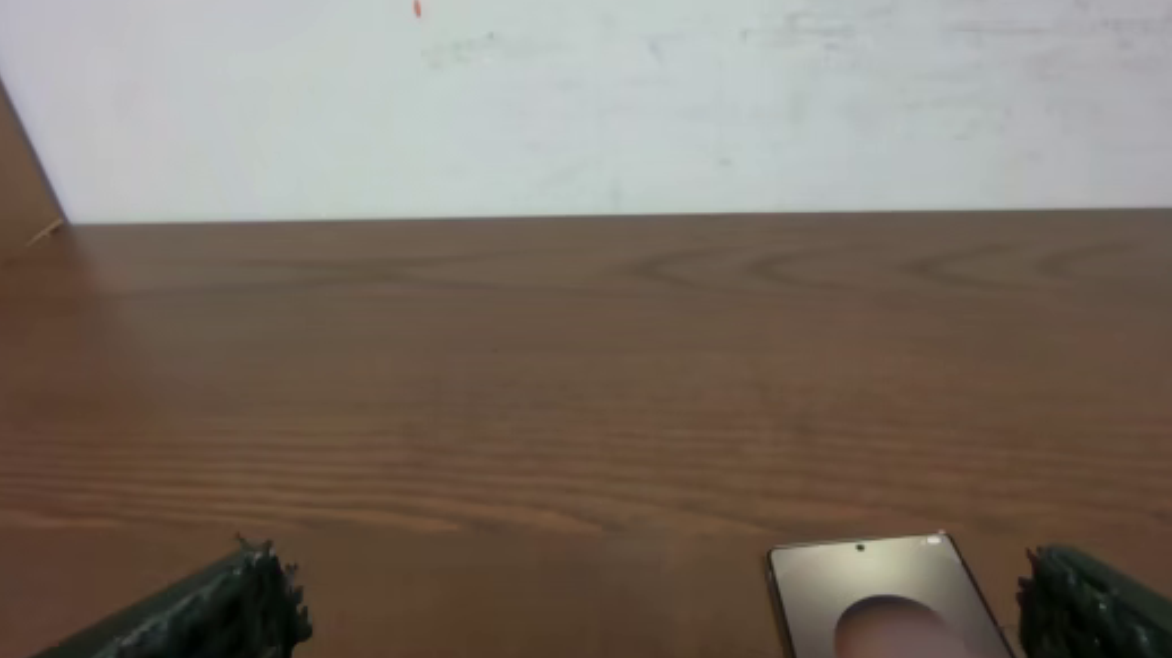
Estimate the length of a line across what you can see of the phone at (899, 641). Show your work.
Physical span ≈ 7.9 cm
Edge pixels: (789, 651), (998, 633)
Span in the image = √((998 - 789)² + (651 - 633)²) = 210 px
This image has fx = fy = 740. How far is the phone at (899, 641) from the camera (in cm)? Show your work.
Depth = focal length × physical span / span in the image = 740 × 7.9 / 210 = 27.8 cm
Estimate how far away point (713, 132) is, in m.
0.576
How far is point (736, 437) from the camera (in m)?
0.372
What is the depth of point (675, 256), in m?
0.548
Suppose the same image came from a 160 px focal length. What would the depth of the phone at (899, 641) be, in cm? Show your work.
Depth = focal length × physical span / span in the image = 160 × 7.9 / 210 = 6.0 cm
